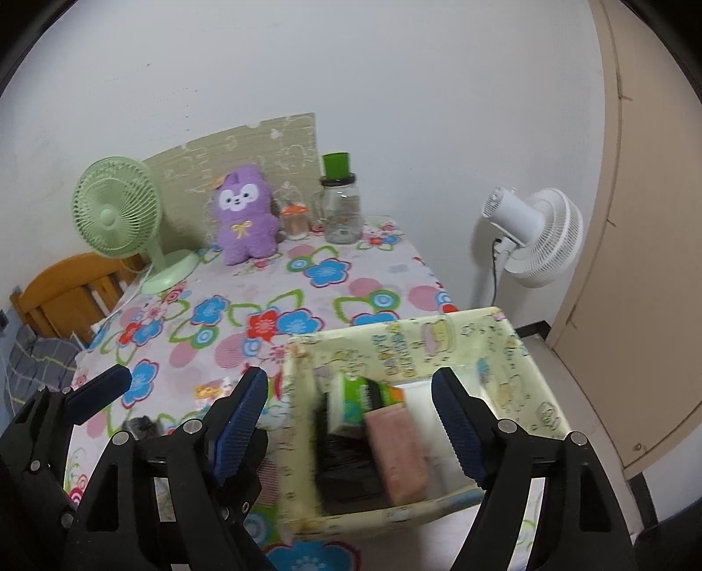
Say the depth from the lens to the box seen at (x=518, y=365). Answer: 7 inches
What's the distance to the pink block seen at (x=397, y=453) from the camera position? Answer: 8 inches
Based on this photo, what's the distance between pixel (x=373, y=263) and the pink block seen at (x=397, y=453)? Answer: 14 inches
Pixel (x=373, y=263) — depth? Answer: 20 inches
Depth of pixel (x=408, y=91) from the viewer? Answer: 20 inches
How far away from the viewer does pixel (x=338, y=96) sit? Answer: 19 inches
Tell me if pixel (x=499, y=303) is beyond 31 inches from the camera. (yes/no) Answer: yes
